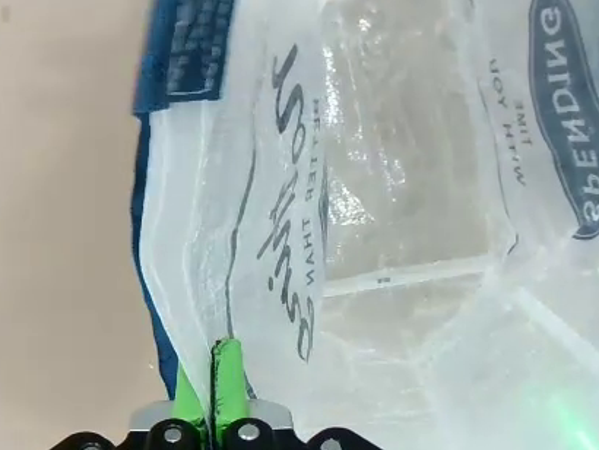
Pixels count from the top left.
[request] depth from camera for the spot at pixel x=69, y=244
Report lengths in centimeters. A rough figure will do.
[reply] Around 37 centimeters
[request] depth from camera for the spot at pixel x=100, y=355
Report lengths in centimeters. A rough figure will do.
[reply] Around 39 centimeters
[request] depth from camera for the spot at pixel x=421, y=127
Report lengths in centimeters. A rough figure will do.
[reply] Around 38 centimeters
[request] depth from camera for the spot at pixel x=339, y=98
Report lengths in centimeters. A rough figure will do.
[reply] Around 37 centimeters
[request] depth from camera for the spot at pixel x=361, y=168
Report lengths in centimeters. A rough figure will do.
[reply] Around 38 centimeters
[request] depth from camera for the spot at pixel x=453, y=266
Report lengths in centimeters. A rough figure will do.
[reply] Around 40 centimeters
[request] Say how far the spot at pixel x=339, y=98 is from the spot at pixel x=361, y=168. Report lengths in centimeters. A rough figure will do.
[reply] Around 5 centimeters
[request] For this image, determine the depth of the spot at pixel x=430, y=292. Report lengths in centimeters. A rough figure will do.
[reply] Around 40 centimeters
